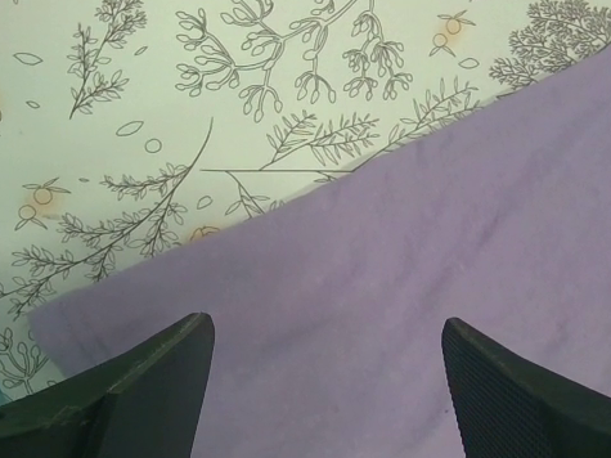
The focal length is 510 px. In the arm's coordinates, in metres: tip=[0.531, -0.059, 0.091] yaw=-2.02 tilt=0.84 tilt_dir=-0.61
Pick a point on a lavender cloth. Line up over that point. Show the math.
Lavender cloth: at (574, 219)
Where the gripper would land: (295, 298)
Error right in the image ≈ 0.135 m
Error up in the image ≈ 0.036 m
Image right, in the arm's axes = (cos(yaw), sin(yaw)) = (cos(-2.02), sin(-2.02)) = (-0.434, -0.901)
Image up, in the arm's axes = (-sin(yaw), cos(yaw)) = (0.901, -0.434)
Move = error right * image right + error up * image up = 0.135 * (-0.434, -0.901) + 0.036 * (0.901, -0.434) = (-0.026, -0.137) m
Target = tip + move = (0.531, -0.059) + (-0.026, -0.137) = (0.505, -0.196) m
Length of the move = sqrt((-0.026)^2 + (-0.137)^2) = 0.139 m
Lined up to begin with (within 0.02 m)? 0.139 >= 0.02, so no
